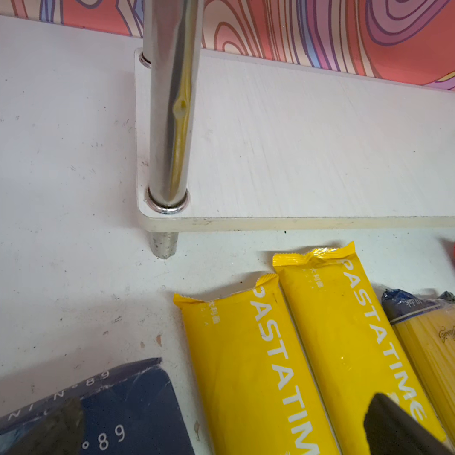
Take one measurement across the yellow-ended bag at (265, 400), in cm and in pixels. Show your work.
Real span ≈ 7.8 cm
Endpoints: (206, 416), (315, 388)
Span in pixels = √((315 - 206)² + (416 - 388)²) = 113 px
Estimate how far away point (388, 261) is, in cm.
31.1
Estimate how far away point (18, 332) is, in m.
0.20
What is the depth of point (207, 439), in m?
0.19
